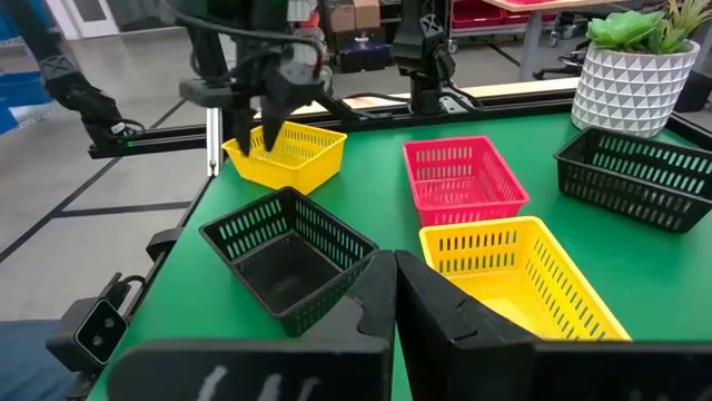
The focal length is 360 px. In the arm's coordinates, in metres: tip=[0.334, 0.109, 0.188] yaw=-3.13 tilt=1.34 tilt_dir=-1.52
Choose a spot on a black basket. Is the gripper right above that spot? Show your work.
Black basket: at (295, 254)
Spot straight below the gripper: below the picture
Error right in the picture ≈ -0.108 m
Error up in the picture ≈ 0.213 m
Picture right, in the arm's axes = (cos(yaw), sin(yaw)) = (cos(-3.13), sin(-3.13)) = (-1.000, -0.012)
Picture up, in the arm's axes = (-sin(yaw), cos(yaw)) = (0.012, -1.000)
Move = error right * picture right + error up * picture up = -0.108 * (-1.000, -0.012) + 0.213 * (0.012, -1.000) = (0.111, -0.212) m
Goal = tip + move = (0.334, 0.109) + (0.111, -0.212) = (0.445, -0.103) m
Length of the move = sqrt(0.111^2 + (-0.212)^2) = 0.239 m
Lined up (within 0.02 m)? 0.239 >= 0.02, so no
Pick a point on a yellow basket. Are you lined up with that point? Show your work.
Yellow basket: at (309, 166)
Spot straight below the gripper: below the picture
Error right in the picture ≈ -0.094 m
Error up in the picture ≈ 0.324 m
Picture right, in the arm's axes = (cos(yaw), sin(yaw)) = (cos(-3.13), sin(-3.13)) = (-1.000, -0.012)
Picture up, in the arm's axes = (-sin(yaw), cos(yaw)) = (0.012, -1.000)
Move = error right * picture right + error up * picture up = -0.094 * (-1.000, -0.012) + 0.324 * (0.012, -1.000) = (0.098, -0.323) m
Goal = tip + move = (0.334, 0.109) + (0.098, -0.323) = (0.432, -0.214) m
Length of the move = sqrt(0.098^2 + (-0.323)^2) = 0.338 m
Lined up (within 0.02 m)? 0.338 >= 0.02, so no
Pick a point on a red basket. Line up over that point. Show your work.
Red basket: at (465, 187)
Spot straight below the gripper: below the picture
Error right in the picture ≈ 0.099 m
Error up in the picture ≈ 0.316 m
Picture right, in the arm's axes = (cos(yaw), sin(yaw)) = (cos(-3.13), sin(-3.13)) = (-1.000, -0.012)
Picture up, in the arm's axes = (-sin(yaw), cos(yaw)) = (0.012, -1.000)
Move = error right * picture right + error up * picture up = 0.099 * (-1.000, -0.012) + 0.316 * (0.012, -1.000) = (-0.095, -0.317) m
Goal = tip + move = (0.334, 0.109) + (-0.095, -0.317) = (0.239, -0.208) m
Length of the move = sqrt((-0.095)^2 + (-0.317)^2) = 0.331 m
Lined up before moving (within 0.02 m)? 0.331 >= 0.02, so no
